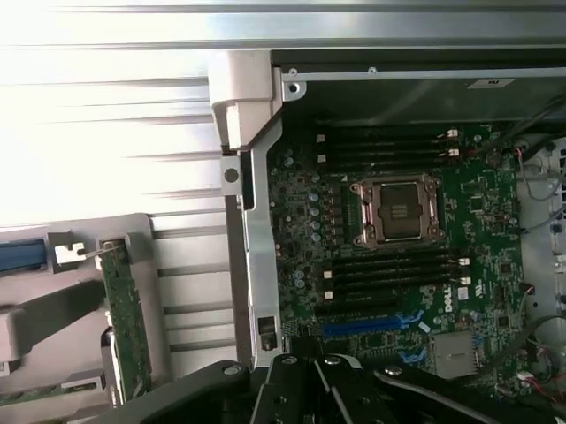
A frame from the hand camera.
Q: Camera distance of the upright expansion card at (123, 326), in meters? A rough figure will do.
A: Approximately 0.29 m
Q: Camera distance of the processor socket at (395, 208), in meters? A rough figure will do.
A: Approximately 0.37 m
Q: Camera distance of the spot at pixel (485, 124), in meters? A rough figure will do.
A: Approximately 0.39 m
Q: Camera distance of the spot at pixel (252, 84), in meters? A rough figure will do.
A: Approximately 0.21 m
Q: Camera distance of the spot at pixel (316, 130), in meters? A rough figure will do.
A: Approximately 0.35 m
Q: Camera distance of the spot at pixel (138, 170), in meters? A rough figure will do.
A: Approximately 0.36 m
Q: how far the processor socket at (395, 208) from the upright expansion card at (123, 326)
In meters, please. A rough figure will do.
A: Approximately 0.28 m
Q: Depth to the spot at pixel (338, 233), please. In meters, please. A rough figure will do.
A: Approximately 0.36 m
